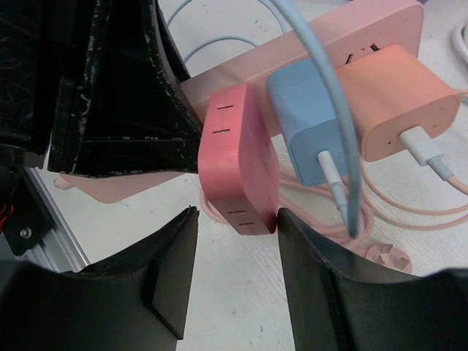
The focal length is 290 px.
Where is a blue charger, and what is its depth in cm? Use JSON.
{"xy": [303, 106], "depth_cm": 11.5}
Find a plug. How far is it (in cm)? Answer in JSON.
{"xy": [395, 95], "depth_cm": 11.7}
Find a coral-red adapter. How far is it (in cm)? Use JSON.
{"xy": [238, 157], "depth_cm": 10.3}
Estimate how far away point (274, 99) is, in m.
0.13
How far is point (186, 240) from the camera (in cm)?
11.8
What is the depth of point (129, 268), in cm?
7.3
